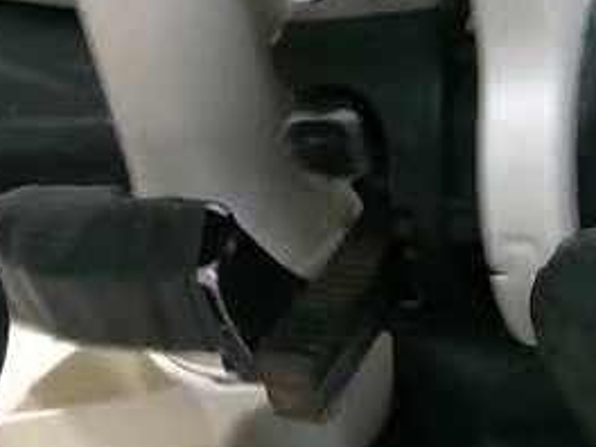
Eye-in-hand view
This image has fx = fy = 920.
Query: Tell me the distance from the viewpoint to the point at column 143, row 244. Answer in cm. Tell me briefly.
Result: 12.2 centimeters from the camera.
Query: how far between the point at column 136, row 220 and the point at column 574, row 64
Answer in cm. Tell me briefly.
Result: Around 6.0 centimeters.
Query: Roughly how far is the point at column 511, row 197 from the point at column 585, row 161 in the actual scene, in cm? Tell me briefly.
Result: Approximately 1.1 centimeters.
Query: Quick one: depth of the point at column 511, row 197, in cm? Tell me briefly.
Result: The point at column 511, row 197 sits about 11.4 centimeters away.
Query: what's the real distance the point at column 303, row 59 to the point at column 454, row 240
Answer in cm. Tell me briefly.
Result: Roughly 3.3 centimeters.
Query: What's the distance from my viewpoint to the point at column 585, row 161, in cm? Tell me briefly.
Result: The point at column 585, row 161 sits about 11.7 centimeters away.
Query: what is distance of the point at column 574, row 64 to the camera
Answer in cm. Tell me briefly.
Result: The point at column 574, row 64 sits about 11.7 centimeters away.
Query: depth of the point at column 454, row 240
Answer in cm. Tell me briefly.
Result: Depth: 12.5 centimeters.
